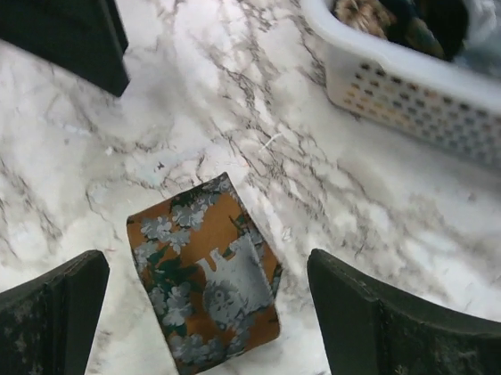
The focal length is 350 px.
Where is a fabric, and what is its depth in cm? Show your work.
Location: (209, 269)
Edges: (174, 197), (244, 352)
Span in the image = √((244 − 174)² + (352 − 197)²) = 170 px
True span ≈ 10.2 cm
Distance = focal length × true span ÷ span in the image = 350 × 10.2 ÷ 170 = 21.0 cm
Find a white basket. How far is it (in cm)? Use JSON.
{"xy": [446, 104], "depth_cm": 21.2}
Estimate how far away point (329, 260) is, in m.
0.125
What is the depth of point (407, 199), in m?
0.269
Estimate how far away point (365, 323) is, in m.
0.091
